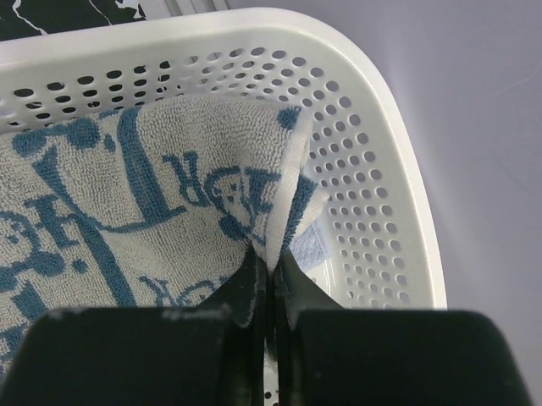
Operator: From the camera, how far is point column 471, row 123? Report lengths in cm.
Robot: 15.2
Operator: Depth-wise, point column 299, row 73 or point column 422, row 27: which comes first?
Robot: point column 422, row 27
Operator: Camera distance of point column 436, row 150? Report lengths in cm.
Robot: 17.6
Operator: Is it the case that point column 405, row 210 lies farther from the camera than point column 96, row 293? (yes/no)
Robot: Yes.
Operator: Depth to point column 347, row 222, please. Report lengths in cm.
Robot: 23.5
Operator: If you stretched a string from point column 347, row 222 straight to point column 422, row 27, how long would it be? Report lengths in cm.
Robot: 12.7
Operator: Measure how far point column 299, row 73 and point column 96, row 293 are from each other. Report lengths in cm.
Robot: 15.4
